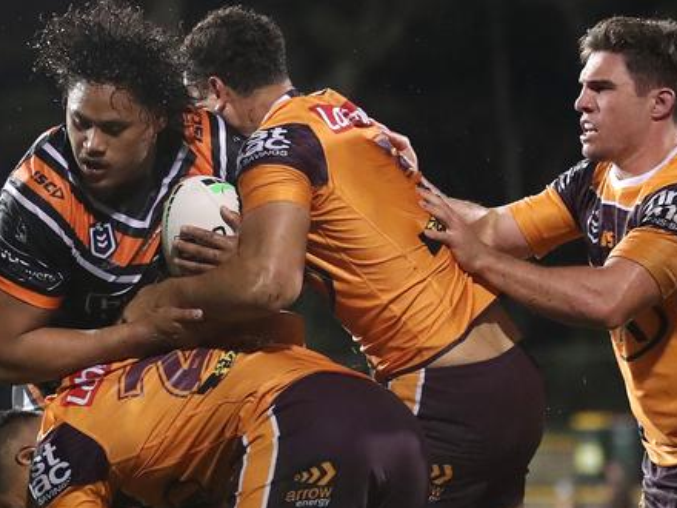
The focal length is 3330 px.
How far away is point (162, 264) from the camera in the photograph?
9.57 metres

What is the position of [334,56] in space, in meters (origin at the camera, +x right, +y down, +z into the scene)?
(-0.05, -2.68, 45.22)

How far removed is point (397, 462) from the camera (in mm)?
8252

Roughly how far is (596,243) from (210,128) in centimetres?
119

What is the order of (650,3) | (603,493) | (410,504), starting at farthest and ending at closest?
(650,3) > (603,493) > (410,504)

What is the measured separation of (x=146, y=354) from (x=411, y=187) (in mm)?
975

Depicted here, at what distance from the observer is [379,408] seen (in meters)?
8.31

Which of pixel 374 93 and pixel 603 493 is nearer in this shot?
pixel 603 493

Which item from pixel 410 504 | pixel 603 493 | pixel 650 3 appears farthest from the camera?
pixel 650 3

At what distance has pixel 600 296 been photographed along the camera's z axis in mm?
8915

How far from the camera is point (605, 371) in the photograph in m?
36.5

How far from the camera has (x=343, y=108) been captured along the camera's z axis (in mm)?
9368

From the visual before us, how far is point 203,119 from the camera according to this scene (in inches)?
389

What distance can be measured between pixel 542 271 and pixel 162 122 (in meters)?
1.19

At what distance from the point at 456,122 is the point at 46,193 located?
20835 mm

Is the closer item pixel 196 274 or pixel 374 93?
pixel 196 274

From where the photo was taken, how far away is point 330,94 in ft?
31.3

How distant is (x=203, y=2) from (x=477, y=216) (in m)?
32.4

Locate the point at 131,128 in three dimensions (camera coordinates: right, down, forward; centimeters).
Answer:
(-58, -35, 929)

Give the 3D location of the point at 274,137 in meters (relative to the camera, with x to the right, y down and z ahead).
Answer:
(-0.17, -0.31, 8.91)

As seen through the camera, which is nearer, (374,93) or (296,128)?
(296,128)

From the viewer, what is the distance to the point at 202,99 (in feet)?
33.7

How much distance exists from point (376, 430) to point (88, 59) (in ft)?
5.58
